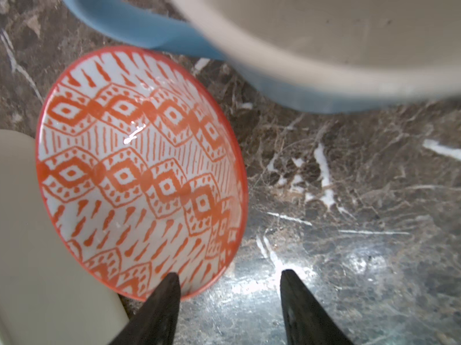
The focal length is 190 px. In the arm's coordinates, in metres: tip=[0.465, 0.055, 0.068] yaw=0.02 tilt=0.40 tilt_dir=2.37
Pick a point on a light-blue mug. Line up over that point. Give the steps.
Light-blue mug: at (376, 35)
Spot straight below the gripper: (248, 229)
Error right in the image ≈ 0.068 m
Error up in the image ≈ 0.115 m
Image right, in the arm's axes = (cos(yaw), sin(yaw)) = (cos(0.02), sin(0.02)) = (1.000, 0.020)
Image up, in the arm's axes = (-sin(yaw), cos(yaw)) = (-0.020, 1.000)
Move = error right × image right + error up × image up = 0.068 × (1.000, 0.020) + 0.115 × (-0.020, 1.000) = (0.066, 0.116) m
New position = tip + move = (0.465, 0.055) + (0.066, 0.116) = (0.531, 0.171) m
Length of the move = √(0.066² + 0.116²) = 0.133 m
Lined up already (within 0.02 m)? 0.133 ≥ 0.02, so no
